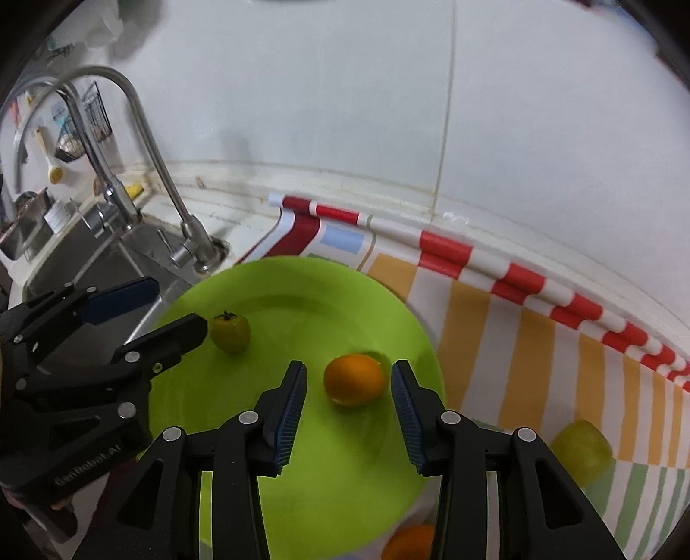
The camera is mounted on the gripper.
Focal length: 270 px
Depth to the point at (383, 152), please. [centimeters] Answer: ~18.5 centimeters
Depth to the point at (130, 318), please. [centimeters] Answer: ~23.5 centimeters
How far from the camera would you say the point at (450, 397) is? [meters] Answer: ~0.158 meters
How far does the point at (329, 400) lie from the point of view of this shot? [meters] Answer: ~0.158 meters
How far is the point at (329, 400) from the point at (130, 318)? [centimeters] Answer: ~26.1 centimeters
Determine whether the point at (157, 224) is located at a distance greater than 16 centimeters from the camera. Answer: Yes
